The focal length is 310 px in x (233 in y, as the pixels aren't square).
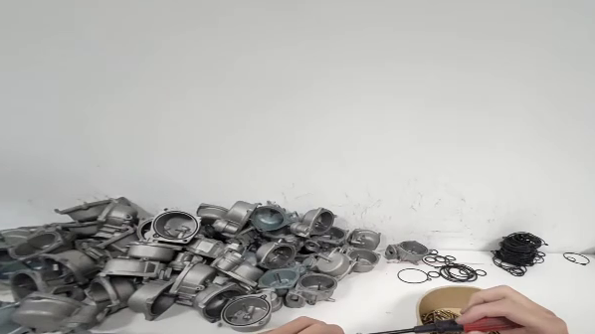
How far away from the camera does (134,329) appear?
392mm

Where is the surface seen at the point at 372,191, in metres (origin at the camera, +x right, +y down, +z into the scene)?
(0.128, 0.050, 0.541)

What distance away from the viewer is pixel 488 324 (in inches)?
7.74

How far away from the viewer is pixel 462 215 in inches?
20.71

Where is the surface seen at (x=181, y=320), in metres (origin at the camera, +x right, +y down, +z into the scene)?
(-0.151, 0.260, 0.406)

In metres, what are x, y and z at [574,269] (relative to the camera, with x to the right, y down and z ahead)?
(0.544, 0.248, 0.454)

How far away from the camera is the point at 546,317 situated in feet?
0.58

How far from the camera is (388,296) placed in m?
0.41

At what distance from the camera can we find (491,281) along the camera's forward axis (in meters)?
0.42

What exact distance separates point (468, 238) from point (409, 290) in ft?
0.72

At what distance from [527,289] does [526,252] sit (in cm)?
9.7

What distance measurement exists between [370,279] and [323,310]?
0.363 ft

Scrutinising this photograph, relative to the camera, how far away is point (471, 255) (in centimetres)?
52.2

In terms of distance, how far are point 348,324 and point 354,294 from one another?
0.07m

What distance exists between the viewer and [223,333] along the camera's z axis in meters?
0.38

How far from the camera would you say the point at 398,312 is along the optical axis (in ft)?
1.21
